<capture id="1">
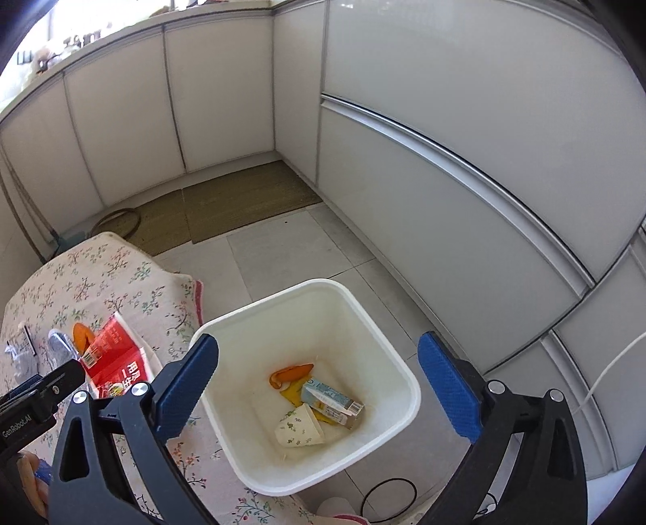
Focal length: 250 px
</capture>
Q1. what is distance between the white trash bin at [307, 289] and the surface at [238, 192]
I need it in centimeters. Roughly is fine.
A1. 74 cm

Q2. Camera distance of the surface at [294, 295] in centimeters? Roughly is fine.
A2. 33 cm

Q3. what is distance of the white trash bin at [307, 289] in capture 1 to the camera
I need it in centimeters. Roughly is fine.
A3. 34 cm

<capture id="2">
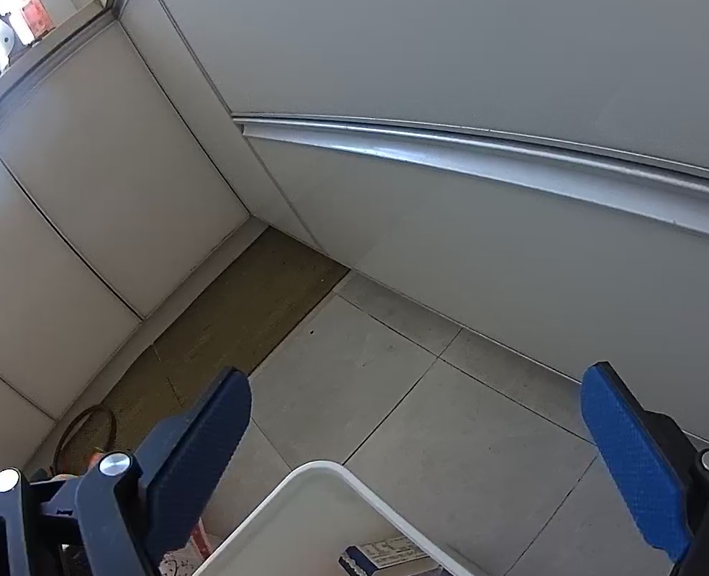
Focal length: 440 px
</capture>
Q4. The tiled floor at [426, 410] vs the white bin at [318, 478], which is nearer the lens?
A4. the white bin

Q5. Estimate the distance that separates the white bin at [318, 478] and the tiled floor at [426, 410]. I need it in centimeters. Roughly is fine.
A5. 32 cm

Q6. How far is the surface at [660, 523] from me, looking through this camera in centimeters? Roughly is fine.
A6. 6 cm

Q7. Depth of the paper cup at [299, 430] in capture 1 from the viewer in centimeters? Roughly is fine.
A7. 39 cm

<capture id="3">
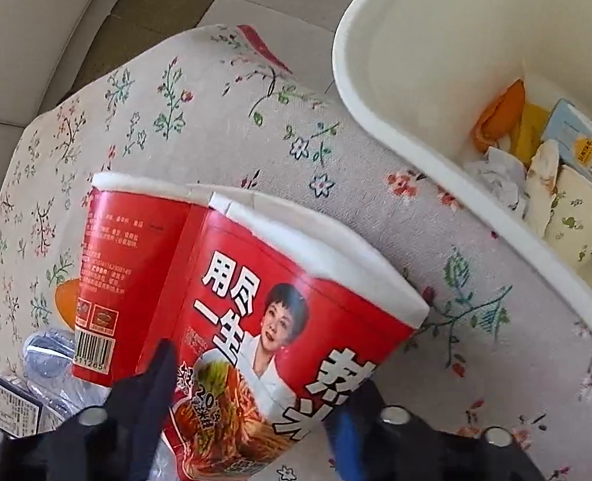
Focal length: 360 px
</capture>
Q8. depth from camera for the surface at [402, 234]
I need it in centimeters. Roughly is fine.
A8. 12 cm

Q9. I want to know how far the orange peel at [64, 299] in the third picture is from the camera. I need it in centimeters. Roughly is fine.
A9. 20 cm

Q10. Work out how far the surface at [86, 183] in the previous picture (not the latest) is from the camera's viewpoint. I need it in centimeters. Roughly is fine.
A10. 86 cm

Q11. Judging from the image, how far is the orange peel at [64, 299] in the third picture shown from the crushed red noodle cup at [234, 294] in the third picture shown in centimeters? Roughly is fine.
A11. 16 cm

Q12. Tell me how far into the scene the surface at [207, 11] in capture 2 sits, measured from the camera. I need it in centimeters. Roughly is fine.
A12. 43 cm

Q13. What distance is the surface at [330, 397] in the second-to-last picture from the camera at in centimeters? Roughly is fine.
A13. 74 cm

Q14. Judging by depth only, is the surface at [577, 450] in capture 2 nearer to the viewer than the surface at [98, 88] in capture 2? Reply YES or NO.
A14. YES

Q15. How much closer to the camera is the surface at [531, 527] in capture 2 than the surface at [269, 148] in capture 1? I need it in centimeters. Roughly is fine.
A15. 55 cm

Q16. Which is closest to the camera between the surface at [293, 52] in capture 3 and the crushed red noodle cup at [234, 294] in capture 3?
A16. the crushed red noodle cup at [234, 294] in capture 3

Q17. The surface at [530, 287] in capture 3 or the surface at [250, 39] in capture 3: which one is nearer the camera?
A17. the surface at [530, 287] in capture 3

